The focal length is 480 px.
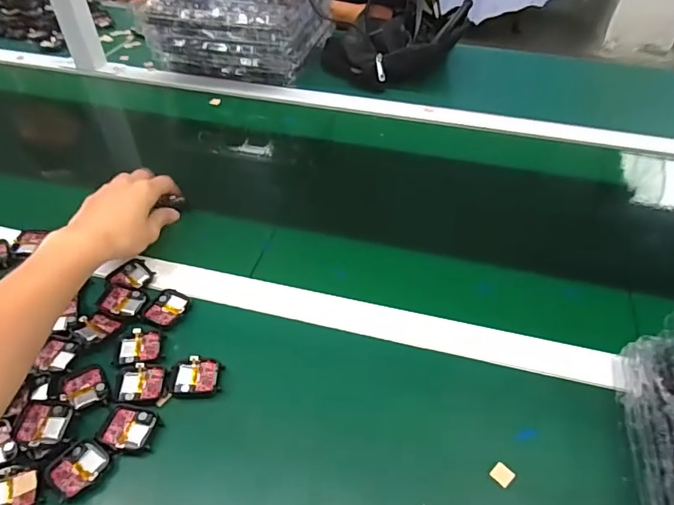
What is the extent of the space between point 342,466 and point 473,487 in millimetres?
106

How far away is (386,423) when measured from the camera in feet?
1.317

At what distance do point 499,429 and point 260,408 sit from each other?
207mm

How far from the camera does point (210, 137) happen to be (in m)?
0.961

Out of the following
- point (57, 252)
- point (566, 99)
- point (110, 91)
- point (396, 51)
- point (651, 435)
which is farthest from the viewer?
point (566, 99)

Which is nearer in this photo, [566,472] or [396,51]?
[566,472]

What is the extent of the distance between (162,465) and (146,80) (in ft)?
2.553

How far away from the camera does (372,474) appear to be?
374 mm

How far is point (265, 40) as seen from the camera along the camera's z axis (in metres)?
0.800

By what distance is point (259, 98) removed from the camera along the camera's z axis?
35.28 inches

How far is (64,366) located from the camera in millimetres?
432

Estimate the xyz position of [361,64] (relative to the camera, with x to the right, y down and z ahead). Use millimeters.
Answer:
(41, -314, 837)

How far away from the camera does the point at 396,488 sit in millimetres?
366

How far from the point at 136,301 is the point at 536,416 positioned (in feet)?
1.304

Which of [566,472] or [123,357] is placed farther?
[123,357]

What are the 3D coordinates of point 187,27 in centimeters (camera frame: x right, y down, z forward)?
(-23.6, -35.1, 78.3)

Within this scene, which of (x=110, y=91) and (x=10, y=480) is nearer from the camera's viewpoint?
(x=10, y=480)

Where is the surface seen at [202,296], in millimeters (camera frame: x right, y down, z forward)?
(-142, 47, 499)

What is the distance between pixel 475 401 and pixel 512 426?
1.40 inches

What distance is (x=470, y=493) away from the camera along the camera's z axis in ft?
1.186

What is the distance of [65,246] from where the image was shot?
1.415ft

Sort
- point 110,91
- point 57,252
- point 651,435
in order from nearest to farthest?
point 651,435, point 57,252, point 110,91

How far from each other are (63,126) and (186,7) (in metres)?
1.120
